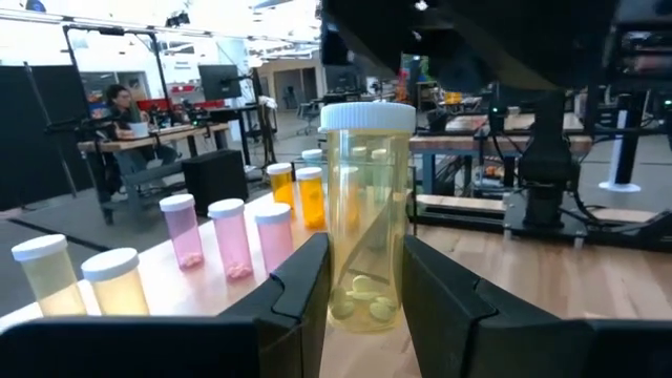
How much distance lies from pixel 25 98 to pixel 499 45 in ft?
16.251

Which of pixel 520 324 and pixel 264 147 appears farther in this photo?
pixel 264 147

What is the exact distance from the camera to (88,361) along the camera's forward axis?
0.035 metres

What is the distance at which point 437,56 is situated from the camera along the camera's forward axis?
19.5 cm

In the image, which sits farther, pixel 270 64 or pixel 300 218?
pixel 270 64

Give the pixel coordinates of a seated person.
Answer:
(124, 105)

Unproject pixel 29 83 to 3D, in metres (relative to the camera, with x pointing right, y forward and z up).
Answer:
(-3.314, 3.619, 1.167)

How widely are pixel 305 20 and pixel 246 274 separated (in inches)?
223.82

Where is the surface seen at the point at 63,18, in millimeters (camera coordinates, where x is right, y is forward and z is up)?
(-3139, 3847, 1984)

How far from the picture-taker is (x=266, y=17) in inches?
202.38

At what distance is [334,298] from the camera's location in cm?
9.8

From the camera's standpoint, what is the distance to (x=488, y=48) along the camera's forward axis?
0.447ft

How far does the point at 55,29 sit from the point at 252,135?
2.464m

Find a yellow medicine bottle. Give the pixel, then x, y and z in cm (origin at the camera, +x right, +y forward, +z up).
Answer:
(366, 200), at (0.8, 9.4, -0.2)

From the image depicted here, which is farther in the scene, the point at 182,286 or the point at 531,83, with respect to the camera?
the point at 182,286

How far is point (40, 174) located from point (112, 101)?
1375mm

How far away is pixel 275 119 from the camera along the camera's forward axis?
535.4cm

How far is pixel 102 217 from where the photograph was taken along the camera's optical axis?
358.2 cm

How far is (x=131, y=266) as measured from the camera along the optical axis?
18.7cm
